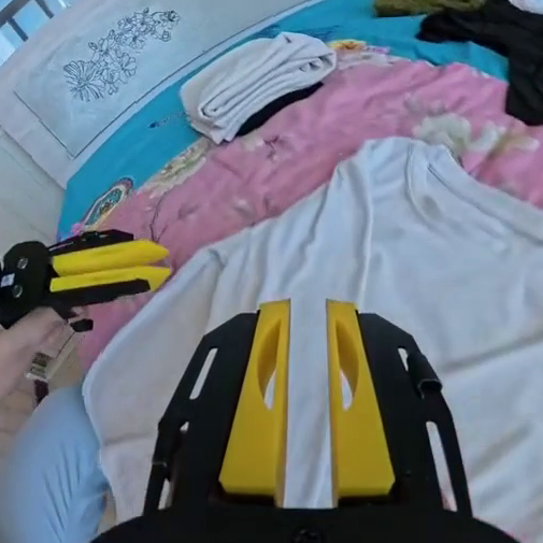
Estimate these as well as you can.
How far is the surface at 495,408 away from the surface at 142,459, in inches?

Around 13 in, point to point.

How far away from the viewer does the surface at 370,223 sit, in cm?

31 cm.

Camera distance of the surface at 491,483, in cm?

The surface at 491,483 sits about 14 cm away.

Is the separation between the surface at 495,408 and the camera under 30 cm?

Yes

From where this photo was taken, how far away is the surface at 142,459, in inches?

11 in.

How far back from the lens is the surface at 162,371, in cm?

Estimated at 31 cm.

